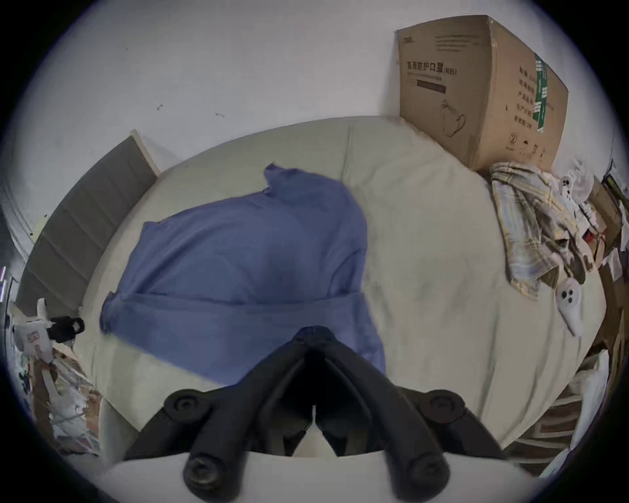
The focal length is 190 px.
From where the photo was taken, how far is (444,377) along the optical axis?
147 millimetres

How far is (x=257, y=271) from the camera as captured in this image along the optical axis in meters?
0.277

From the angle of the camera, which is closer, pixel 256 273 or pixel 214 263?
pixel 256 273

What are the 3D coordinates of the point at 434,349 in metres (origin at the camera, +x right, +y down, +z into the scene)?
(0.142, 0.115, 0.171)

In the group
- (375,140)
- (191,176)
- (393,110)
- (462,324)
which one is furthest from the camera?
(393,110)

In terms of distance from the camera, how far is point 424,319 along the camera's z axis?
19.5cm

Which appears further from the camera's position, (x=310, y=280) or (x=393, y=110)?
(x=393, y=110)

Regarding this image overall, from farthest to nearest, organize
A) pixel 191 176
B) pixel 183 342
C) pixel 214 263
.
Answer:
pixel 191 176
pixel 214 263
pixel 183 342

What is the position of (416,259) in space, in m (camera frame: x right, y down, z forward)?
(0.151, 0.011, 0.248)

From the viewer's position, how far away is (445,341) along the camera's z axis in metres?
0.173

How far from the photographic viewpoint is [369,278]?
24.2 cm

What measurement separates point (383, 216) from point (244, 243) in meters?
0.251

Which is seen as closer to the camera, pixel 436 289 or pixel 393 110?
pixel 436 289

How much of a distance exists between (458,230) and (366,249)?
0.599 feet

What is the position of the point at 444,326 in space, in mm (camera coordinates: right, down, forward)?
(162, 93, 184)

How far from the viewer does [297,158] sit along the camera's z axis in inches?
19.50

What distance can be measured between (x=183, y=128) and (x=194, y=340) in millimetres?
1104

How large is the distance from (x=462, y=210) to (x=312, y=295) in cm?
33.5

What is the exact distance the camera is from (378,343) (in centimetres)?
18.9

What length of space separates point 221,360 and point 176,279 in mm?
196

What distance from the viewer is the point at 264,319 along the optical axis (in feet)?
0.748

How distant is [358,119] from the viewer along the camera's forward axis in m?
0.714

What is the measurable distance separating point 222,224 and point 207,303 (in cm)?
18.0
